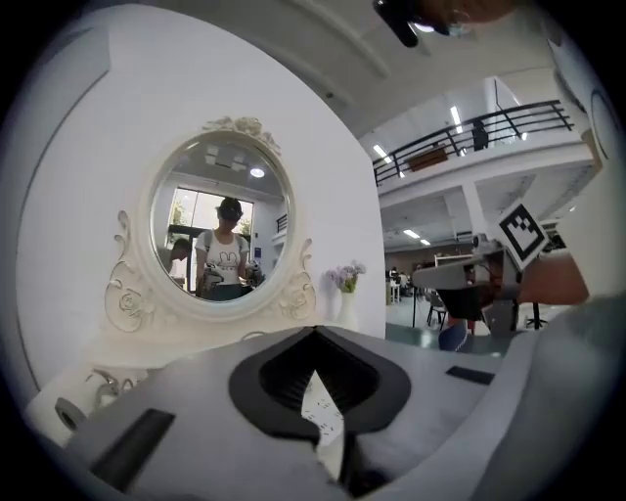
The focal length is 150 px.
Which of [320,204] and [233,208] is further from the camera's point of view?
[320,204]

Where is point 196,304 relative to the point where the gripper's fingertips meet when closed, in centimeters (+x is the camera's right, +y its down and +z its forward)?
(-32.7, 9.4, 20.7)

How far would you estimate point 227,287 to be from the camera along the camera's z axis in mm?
394

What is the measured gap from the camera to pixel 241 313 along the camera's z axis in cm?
38.2

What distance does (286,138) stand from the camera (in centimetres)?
57.2

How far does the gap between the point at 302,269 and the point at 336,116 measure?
1.266 meters

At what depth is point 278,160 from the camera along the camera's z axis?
20.64 inches

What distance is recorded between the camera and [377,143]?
4.221 meters

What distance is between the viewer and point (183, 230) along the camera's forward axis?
33.7 cm

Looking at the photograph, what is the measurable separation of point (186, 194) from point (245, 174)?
0.218m

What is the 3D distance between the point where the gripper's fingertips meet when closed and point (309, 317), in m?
0.482

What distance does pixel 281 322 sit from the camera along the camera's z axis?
0.467 meters

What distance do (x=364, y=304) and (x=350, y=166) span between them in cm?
90.8

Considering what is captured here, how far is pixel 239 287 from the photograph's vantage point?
41.4 centimetres

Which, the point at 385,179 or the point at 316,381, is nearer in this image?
the point at 316,381

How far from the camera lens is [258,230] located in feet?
1.609

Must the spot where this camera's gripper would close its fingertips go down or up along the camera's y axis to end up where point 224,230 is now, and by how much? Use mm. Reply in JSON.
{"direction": "up", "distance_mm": 115}

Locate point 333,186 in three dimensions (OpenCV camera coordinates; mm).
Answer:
(95, -342, 746)

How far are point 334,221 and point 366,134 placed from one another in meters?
5.172

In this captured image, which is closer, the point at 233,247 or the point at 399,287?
the point at 233,247

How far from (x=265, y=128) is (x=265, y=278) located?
2.023ft

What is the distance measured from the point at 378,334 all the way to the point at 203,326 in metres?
1.020

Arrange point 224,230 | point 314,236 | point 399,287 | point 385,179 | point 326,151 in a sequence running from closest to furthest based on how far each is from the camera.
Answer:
point 224,230 < point 314,236 < point 326,151 < point 385,179 < point 399,287

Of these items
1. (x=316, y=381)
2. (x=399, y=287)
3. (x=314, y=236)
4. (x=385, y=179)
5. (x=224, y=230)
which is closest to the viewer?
(x=316, y=381)

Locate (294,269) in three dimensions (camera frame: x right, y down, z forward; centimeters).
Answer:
(-7.3, 7.1, 52.3)

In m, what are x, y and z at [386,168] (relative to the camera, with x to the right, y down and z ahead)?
(1.849, -2.105, 3.295)

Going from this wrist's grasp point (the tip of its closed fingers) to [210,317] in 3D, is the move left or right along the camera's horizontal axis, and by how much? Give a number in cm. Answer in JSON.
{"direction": "left", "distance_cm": 29.1}
